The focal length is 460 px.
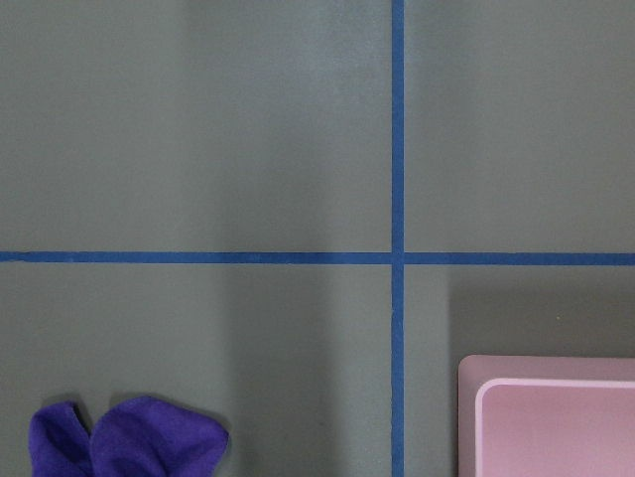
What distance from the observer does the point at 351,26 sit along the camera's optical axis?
391 mm

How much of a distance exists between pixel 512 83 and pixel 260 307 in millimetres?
280

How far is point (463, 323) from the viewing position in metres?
0.375

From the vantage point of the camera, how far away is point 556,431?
0.358 metres

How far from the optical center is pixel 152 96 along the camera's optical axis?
1.343 ft

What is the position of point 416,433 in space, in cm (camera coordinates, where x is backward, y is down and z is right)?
(-37.7, 16.1, 8.0)

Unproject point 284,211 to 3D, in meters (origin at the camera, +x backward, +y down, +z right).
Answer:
(-0.394, -0.022, -0.030)

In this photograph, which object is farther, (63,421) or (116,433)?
(63,421)

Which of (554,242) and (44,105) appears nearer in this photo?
(554,242)

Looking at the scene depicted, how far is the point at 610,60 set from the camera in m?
0.367

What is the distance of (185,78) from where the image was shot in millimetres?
407

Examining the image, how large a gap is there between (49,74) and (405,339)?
15.72 inches

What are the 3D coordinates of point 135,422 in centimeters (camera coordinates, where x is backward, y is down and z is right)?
(-39.7, 16.1, -15.9)

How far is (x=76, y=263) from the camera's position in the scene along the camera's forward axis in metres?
0.415

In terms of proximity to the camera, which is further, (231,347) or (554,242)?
(231,347)

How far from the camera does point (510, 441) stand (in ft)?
1.186

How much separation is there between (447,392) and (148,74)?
376mm

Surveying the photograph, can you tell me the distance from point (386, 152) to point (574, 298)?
0.191m

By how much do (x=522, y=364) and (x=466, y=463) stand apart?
7.8 cm

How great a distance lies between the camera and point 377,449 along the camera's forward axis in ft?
1.249

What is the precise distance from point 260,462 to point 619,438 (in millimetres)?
288
